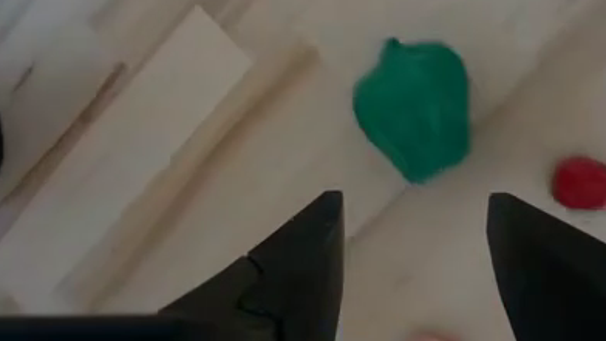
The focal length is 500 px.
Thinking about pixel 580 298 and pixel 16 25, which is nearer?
pixel 580 298

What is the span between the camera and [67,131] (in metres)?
0.281

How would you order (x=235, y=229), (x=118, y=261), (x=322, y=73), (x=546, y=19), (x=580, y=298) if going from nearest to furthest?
(x=580, y=298) → (x=546, y=19) → (x=322, y=73) → (x=235, y=229) → (x=118, y=261)

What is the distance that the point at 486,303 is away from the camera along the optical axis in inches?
9.02

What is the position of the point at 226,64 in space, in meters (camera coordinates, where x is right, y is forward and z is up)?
(-0.036, 0.246, 0.052)

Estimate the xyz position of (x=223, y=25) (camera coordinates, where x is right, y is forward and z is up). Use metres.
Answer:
(-0.037, 0.242, 0.070)

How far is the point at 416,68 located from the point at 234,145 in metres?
0.107

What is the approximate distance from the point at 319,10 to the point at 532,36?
0.314ft

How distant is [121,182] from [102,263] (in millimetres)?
47

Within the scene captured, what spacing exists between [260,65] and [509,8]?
117 mm

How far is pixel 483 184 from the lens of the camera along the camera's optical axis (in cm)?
21.9

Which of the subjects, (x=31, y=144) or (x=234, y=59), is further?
(x=31, y=144)

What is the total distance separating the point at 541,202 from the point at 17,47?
27.6cm

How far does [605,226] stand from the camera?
0.675 ft

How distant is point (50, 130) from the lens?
0.284m

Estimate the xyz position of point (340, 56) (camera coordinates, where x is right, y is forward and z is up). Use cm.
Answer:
(1.8, 22.8, 5.3)

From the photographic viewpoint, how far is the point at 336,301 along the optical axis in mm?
96

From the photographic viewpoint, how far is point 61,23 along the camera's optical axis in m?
0.269

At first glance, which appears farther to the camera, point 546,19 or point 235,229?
point 235,229

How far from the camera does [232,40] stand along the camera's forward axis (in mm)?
243

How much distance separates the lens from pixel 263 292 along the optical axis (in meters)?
0.066

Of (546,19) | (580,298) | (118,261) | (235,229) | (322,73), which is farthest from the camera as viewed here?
(118,261)
